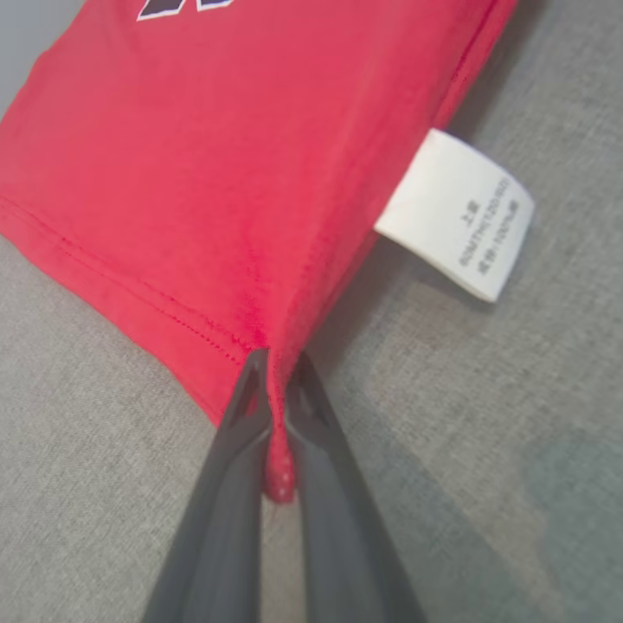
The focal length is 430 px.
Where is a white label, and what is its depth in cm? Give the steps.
Pixel: (454, 214)
Edges: (433, 266), (494, 162)
Apparent span = sqrt((494 - 433)**2 + (266 - 162)**2) = 121 px
Real span ~ 2.7 cm
Depth = focal length * real span / apparent span = 430 * 2.7 / 121 = 9.6 cm
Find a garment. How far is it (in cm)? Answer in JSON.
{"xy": [216, 157], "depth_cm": 15.5}
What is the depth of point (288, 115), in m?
0.144
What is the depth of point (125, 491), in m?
0.131
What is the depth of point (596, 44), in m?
0.109
